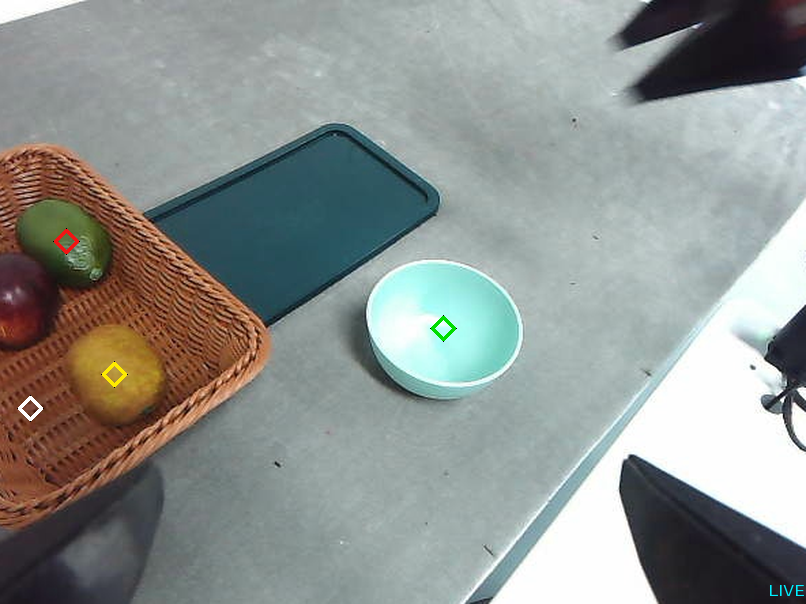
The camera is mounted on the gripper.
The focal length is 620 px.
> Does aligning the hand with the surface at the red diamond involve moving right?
nope
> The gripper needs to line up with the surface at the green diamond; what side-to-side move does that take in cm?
right 4cm
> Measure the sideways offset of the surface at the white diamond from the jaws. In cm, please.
left 25cm
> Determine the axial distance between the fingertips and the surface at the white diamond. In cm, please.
27cm
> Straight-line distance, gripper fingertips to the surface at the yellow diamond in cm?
33cm
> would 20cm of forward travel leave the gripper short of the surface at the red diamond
yep
